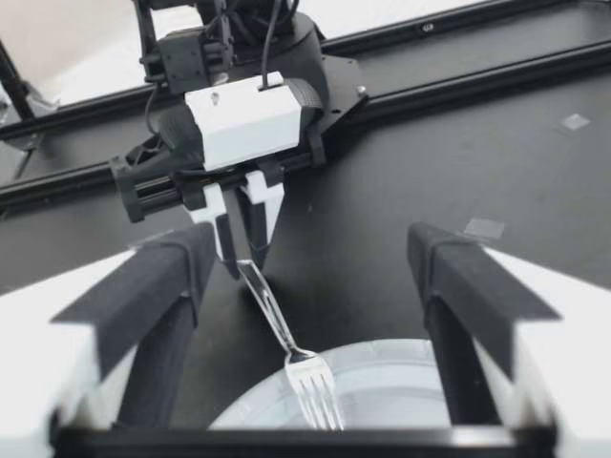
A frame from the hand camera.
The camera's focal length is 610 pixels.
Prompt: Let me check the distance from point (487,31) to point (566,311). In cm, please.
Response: 75.5 centimetres.

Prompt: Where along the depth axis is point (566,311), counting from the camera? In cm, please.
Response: 7.2 centimetres.

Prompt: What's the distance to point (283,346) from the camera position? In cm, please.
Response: 42.4 centimetres.

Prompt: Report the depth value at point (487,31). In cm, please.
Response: 75.2 centimetres.

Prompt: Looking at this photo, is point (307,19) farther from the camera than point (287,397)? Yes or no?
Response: Yes.

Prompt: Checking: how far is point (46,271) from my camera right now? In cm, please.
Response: 55.1 centimetres.

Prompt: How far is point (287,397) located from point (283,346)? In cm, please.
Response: 5.6 centimetres.

